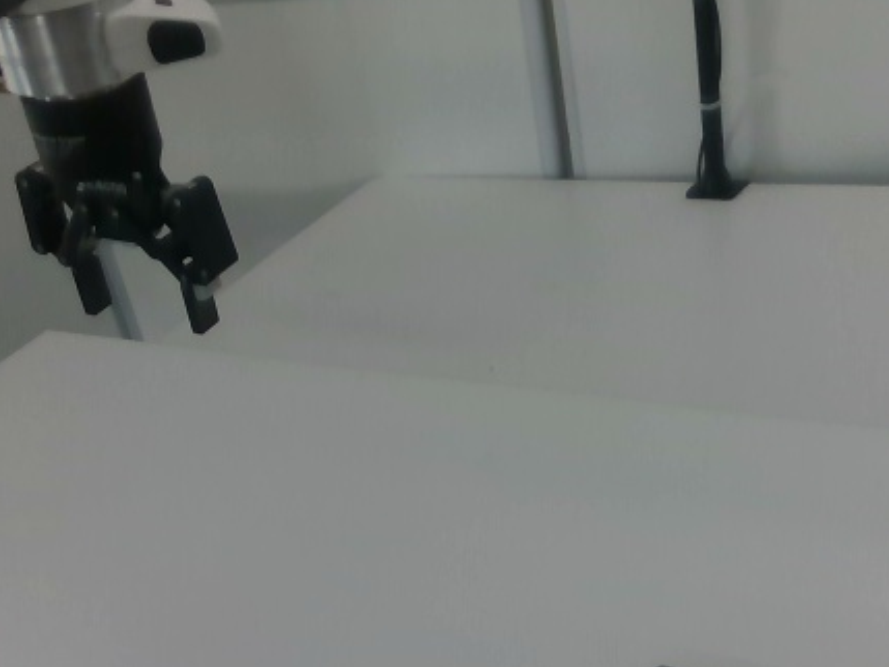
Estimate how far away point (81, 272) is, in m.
0.854
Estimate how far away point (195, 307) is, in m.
0.822
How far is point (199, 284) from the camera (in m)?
0.811
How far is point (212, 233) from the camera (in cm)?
78.9
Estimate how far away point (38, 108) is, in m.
0.755
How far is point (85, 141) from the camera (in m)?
0.749
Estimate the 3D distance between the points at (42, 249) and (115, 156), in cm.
12.5
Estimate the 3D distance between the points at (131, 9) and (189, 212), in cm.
12.0
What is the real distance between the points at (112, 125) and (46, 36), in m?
0.064
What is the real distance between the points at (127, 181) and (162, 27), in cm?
9.8
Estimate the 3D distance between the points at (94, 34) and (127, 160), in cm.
7.9
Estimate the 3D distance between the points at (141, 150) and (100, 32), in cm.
7.7
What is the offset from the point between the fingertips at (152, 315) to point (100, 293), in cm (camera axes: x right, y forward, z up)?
-3.9, 1.3, 1.7
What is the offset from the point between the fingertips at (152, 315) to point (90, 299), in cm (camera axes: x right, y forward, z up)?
-4.4, 0.5, 1.2
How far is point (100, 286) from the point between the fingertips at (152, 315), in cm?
4.6
